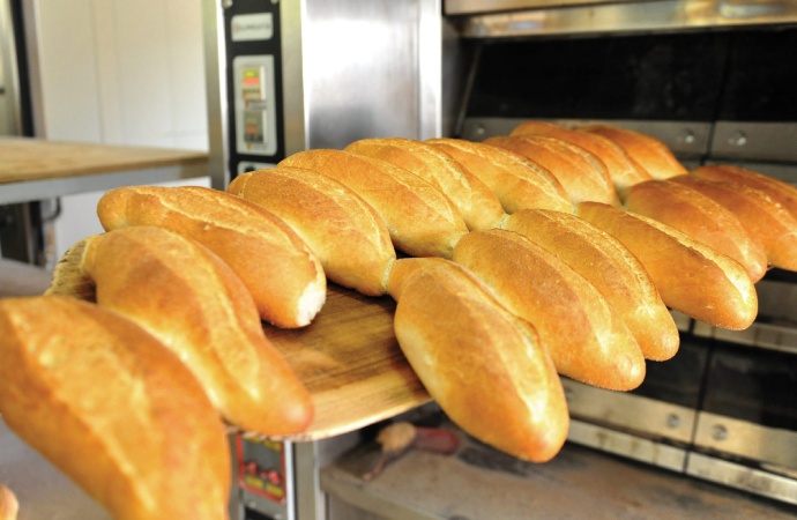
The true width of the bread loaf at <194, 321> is 0.091 meters.
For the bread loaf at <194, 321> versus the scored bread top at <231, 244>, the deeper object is the scored bread top.
